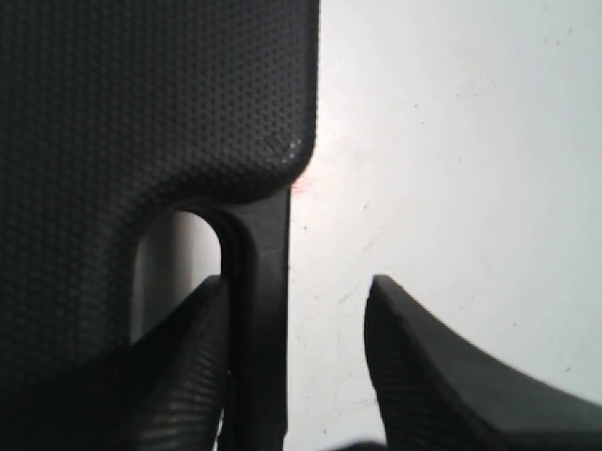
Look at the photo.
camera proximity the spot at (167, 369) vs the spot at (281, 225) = spot at (167, 369)
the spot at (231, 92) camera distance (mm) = 94
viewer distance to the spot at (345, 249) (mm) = 175
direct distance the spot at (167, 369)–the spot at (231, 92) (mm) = 53
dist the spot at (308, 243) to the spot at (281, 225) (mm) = 65
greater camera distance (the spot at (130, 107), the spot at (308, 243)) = spot at (308, 243)
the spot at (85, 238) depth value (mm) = 81
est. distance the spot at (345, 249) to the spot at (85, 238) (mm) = 109
